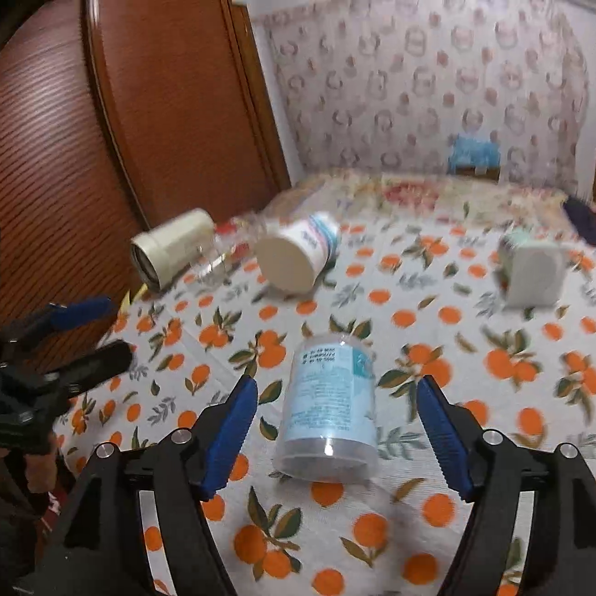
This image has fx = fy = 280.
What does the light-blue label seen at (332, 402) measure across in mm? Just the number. 45
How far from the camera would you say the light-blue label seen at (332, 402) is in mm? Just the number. 136
